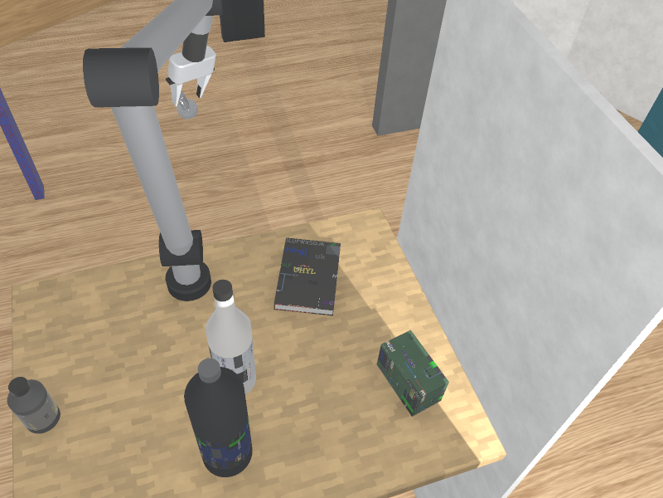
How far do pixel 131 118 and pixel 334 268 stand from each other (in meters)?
0.63

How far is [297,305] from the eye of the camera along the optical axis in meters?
1.25

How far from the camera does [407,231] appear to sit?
1528 mm

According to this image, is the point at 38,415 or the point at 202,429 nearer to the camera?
the point at 202,429

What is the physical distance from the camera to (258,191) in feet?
9.17

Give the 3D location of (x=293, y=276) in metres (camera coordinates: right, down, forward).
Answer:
(-0.081, 0.059, 1.298)

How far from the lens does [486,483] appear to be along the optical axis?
1.39m

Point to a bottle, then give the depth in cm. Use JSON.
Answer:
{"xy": [32, 405], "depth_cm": 101.1}

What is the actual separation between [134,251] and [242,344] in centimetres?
167.6

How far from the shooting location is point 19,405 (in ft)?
3.29

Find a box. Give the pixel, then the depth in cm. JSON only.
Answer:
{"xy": [412, 373], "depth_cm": 110.1}

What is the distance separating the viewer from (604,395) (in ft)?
7.30

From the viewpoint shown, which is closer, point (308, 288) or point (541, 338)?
point (541, 338)

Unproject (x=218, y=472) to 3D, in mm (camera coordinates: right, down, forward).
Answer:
(-192, 379, 1029)

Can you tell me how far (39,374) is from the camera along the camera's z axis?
3.765ft

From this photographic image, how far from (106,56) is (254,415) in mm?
678

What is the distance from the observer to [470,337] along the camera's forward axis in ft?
4.29

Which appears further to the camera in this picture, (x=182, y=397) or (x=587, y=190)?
(x=182, y=397)

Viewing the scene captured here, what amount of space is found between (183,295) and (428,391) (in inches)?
20.86
